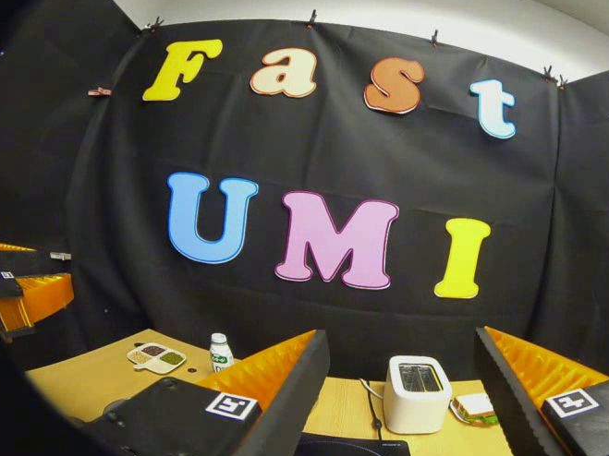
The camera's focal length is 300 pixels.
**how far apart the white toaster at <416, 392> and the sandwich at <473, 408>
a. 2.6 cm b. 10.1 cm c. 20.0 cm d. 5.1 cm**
c.

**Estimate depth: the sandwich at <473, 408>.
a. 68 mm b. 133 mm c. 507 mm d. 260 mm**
c.

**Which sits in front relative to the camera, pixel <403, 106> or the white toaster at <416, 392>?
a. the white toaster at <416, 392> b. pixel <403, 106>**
a.

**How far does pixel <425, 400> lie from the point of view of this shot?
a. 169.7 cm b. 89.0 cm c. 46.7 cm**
c.

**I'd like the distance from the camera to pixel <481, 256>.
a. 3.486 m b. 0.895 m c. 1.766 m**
b.

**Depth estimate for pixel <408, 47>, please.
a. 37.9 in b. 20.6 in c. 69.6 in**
a.

